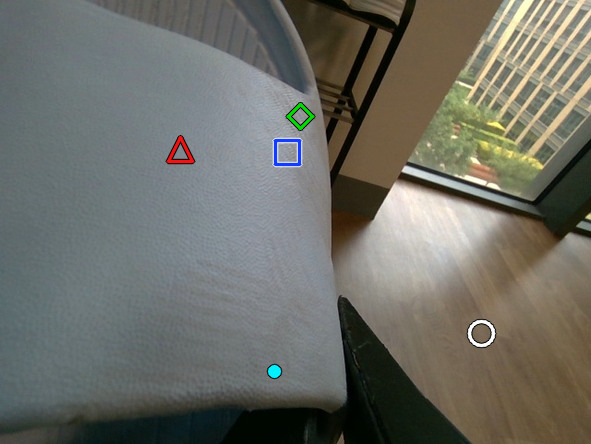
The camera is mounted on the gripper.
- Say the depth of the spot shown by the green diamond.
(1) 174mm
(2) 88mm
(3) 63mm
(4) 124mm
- (2)
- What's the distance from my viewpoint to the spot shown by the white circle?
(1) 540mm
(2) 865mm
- (2)
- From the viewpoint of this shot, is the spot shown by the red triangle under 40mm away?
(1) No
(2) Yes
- (1)
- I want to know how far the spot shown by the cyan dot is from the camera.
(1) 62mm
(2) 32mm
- (1)
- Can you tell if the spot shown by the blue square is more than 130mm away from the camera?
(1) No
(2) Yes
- (1)
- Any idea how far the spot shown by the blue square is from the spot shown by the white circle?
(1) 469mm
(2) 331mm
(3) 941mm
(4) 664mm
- (3)
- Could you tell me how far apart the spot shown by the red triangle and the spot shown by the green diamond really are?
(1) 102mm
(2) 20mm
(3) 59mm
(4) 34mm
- (4)
